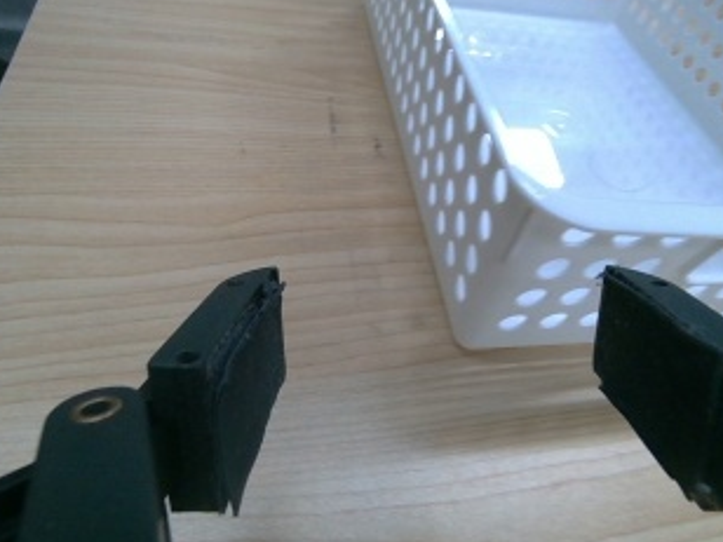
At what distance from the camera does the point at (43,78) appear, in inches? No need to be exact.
10 inches
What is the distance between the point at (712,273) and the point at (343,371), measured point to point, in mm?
118 millimeters
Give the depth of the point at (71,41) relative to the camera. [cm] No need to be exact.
27 centimeters
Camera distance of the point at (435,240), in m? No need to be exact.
0.19 meters
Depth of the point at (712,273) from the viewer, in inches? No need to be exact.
6 inches
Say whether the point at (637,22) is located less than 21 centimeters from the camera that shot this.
Nope
